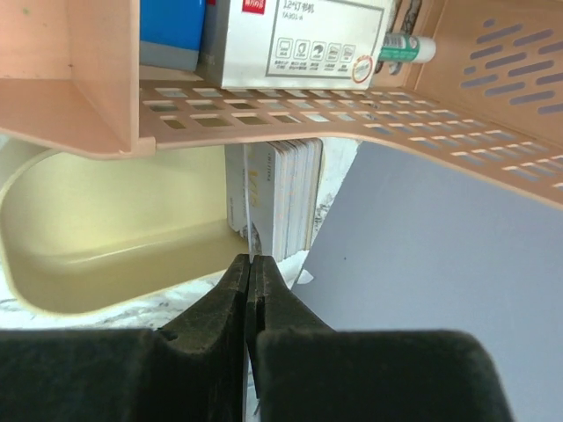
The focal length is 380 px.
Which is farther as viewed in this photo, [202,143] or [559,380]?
[559,380]

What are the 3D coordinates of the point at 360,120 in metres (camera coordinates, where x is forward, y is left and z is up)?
(0.206, -0.042, 0.048)

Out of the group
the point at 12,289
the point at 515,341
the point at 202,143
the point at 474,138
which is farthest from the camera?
the point at 515,341

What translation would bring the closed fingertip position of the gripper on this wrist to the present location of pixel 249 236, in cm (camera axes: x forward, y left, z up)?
(11.4, 1.2, 0.2)

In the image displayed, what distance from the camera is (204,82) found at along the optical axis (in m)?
0.201

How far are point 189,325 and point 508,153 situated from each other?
20.1 centimetres

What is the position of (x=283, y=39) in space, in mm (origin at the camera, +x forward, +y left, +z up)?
(192, -1, 87)

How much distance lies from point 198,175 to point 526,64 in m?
0.228

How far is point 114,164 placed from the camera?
213 mm

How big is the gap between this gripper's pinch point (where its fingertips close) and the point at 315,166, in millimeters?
98

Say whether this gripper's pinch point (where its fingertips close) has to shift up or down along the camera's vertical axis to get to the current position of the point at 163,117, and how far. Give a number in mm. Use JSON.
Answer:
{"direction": "up", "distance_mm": 56}

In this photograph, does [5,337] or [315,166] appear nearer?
[5,337]

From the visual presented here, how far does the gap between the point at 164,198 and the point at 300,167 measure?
91 millimetres

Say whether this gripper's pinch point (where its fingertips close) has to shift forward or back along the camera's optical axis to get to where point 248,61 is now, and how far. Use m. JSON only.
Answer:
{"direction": "forward", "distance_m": 0.039}

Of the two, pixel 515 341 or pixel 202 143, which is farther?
pixel 515 341

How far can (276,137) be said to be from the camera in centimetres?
15.9

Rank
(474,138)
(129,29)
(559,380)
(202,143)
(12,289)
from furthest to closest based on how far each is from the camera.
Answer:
(559,380), (474,138), (12,289), (202,143), (129,29)

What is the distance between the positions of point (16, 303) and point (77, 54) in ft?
0.514

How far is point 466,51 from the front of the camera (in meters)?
0.281

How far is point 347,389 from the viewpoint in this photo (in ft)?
0.101

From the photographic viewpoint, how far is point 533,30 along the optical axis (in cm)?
24.6

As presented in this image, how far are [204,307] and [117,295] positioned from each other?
5.96 inches

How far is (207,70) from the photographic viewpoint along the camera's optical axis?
7.43 inches

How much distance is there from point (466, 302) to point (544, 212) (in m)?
0.096

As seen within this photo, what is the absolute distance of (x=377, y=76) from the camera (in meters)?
0.298

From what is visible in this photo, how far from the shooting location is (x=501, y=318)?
0.308 metres

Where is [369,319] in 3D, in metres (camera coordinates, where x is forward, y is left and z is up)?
(0.406, -0.094, -0.116)
